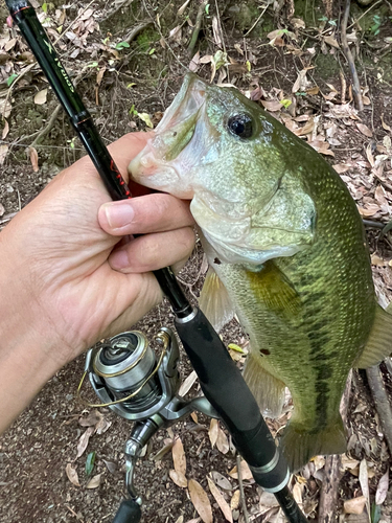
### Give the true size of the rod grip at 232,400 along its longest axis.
approx. 5.4 inches

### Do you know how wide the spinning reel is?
approx. 3.5 inches

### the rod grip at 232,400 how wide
approx. 1.0 inches

